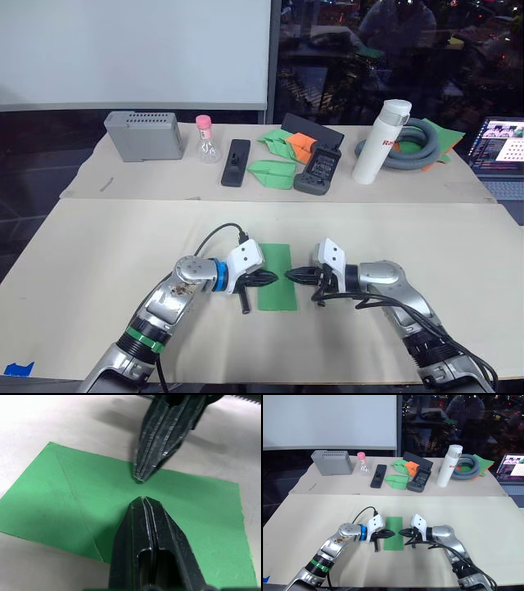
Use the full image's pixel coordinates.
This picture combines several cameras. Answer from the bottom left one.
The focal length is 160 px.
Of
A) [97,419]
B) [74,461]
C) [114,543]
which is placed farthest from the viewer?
[97,419]

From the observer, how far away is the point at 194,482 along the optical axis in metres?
0.121

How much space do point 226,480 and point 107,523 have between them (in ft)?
0.325

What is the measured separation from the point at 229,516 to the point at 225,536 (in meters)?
0.017

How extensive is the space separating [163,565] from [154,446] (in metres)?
0.072

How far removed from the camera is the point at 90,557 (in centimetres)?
8.5

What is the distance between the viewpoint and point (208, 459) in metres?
0.140

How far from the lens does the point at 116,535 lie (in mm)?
68

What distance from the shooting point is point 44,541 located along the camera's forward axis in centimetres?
8.9

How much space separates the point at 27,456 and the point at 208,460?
0.149m

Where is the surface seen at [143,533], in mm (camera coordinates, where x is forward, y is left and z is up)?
(63, -5, -16)

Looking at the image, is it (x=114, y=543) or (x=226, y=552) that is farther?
(x=226, y=552)

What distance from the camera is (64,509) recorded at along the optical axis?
0.099m

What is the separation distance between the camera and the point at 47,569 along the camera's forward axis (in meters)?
0.082

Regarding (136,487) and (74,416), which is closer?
(136,487)

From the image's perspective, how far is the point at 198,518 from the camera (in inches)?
4.05

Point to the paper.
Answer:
(192, 497)

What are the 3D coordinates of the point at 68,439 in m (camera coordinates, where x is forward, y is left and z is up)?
(0.136, 0.053, 0.045)
